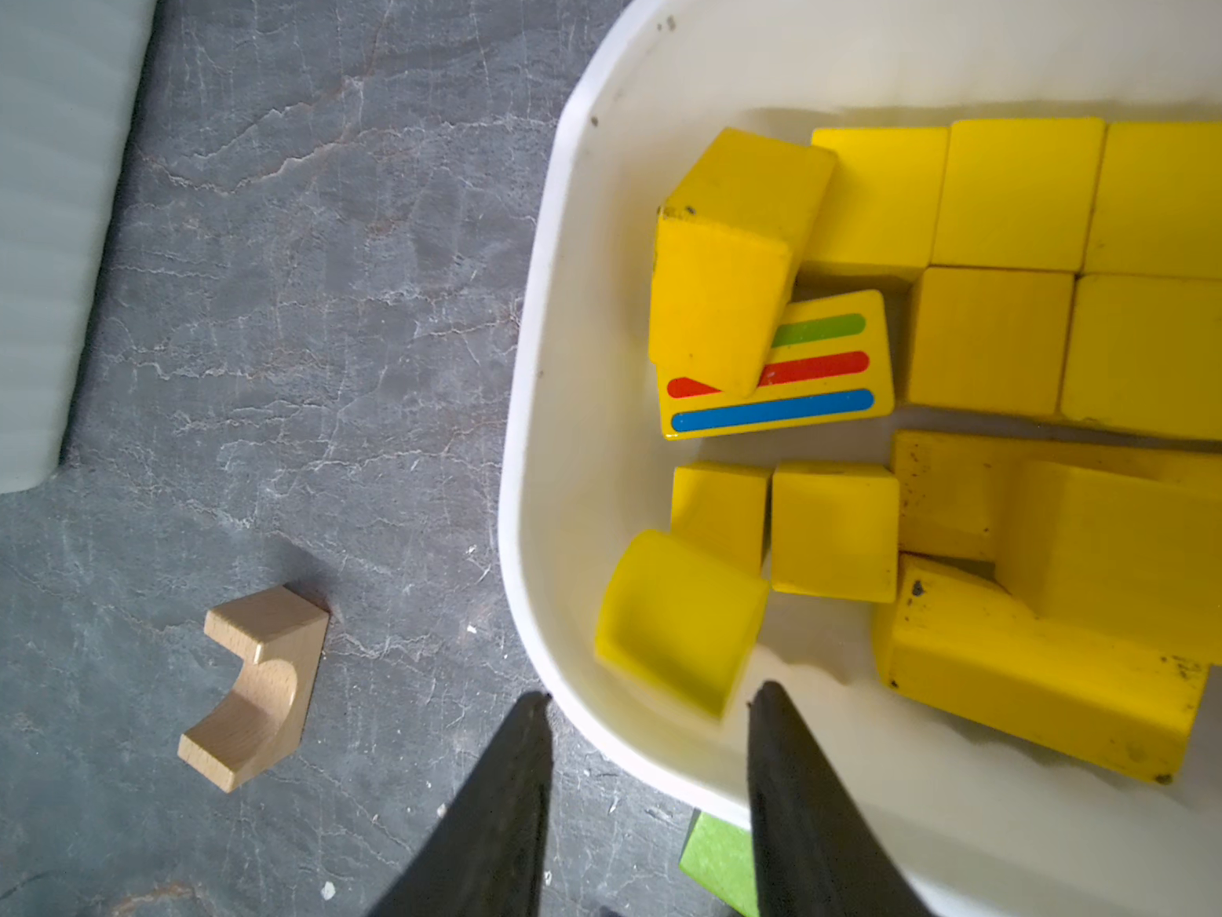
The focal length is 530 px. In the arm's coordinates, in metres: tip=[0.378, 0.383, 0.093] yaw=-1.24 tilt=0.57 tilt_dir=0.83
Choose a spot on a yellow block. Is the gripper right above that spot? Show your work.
Yellow block: at (742, 206)
Spot straight below the gripper: (719, 609)
Gap right in the picture ≈ 0.015 m
Gap up in the picture ≈ 0.095 m
Picture right, in the arm's axes = (cos(yaw), sin(yaw)) = (cos(-1.24), sin(-1.24)) = (0.325, -0.946)
Picture up, in the arm's axes = (-sin(yaw), cos(yaw)) = (0.946, 0.325)
Move = gap right * picture right + gap up * picture up = 0.015 * (0.325, -0.946) + 0.095 * (0.946, 0.325) = (0.095, 0.017) m
New position = tip + move = (0.378, 0.383) + (0.095, 0.017) = (0.473, 0.400) m
Distance to move = sqrt(0.095^2 + 0.017^2) = 0.097 m
Lined up (within 0.02 m)? 0.097 >= 0.02, so no
